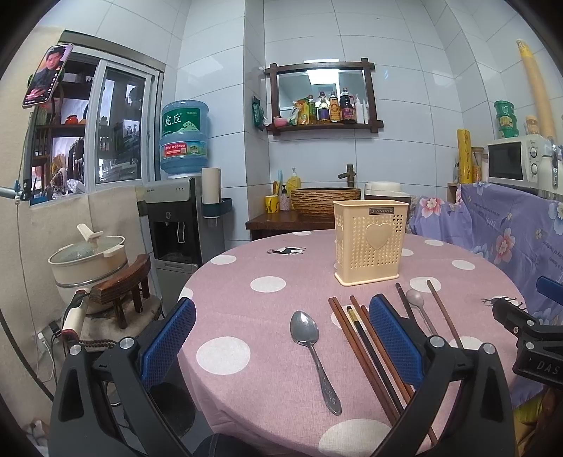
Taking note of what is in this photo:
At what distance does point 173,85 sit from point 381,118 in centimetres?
137.9

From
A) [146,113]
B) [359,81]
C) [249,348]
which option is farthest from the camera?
[359,81]

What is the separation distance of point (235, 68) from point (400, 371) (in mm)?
1356

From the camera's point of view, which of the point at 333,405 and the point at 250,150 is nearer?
the point at 333,405

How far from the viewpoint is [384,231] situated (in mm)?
363

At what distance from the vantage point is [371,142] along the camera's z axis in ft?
4.03

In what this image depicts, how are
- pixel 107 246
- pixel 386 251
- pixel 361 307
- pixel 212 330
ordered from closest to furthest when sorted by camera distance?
pixel 212 330 < pixel 361 307 < pixel 386 251 < pixel 107 246

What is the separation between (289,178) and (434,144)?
1.06 metres

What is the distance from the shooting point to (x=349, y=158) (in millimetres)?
1293

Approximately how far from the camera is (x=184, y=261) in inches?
38.72

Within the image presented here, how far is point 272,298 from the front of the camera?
36.5 centimetres

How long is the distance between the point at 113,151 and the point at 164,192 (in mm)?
411

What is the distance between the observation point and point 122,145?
84.4 centimetres

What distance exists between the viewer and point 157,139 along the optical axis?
3.262 ft

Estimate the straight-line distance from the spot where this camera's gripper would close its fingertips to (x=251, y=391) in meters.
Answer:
0.13

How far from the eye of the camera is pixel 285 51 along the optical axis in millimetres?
1165

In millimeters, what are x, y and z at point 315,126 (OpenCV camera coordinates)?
(207, -683, 1207)

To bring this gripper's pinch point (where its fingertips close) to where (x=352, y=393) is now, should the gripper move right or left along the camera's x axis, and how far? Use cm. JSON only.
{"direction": "right", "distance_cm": 7.0}

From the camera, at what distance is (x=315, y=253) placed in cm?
57.3

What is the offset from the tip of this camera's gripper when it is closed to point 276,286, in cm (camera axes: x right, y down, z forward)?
(-1.0, 6.2, 27.7)

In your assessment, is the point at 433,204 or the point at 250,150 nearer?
the point at 433,204

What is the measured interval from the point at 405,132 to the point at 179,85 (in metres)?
1.51

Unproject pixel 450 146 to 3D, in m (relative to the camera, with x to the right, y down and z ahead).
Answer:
(1.179, -0.628, 1.069)

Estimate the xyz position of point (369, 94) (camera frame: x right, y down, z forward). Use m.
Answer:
(0.571, -0.929, 1.108)

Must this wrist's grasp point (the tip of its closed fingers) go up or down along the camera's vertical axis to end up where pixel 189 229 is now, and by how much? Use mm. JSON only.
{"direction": "up", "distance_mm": 66}

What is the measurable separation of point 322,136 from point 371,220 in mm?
1134

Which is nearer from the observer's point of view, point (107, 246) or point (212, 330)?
point (212, 330)
